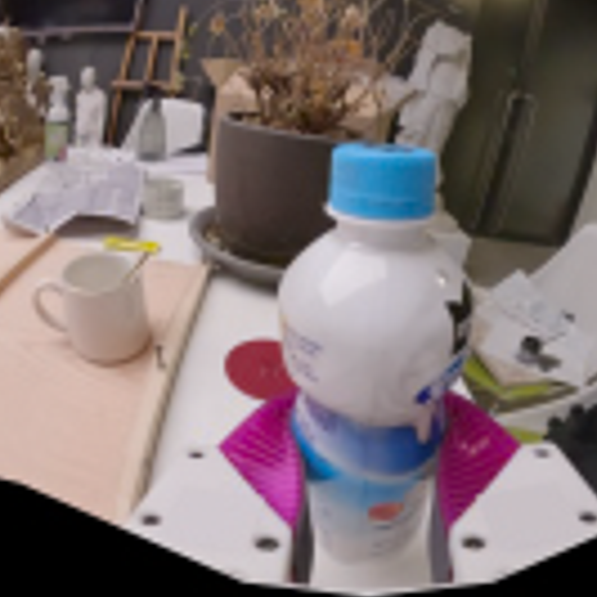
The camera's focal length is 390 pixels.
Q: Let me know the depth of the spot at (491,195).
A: 3.054 meters
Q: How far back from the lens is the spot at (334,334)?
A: 0.090 meters
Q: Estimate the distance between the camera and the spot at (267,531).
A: 0.074 meters
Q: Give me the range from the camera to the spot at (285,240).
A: 0.517 meters
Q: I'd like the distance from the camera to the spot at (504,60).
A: 2.391 meters
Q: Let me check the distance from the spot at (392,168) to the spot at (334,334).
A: 0.040 meters
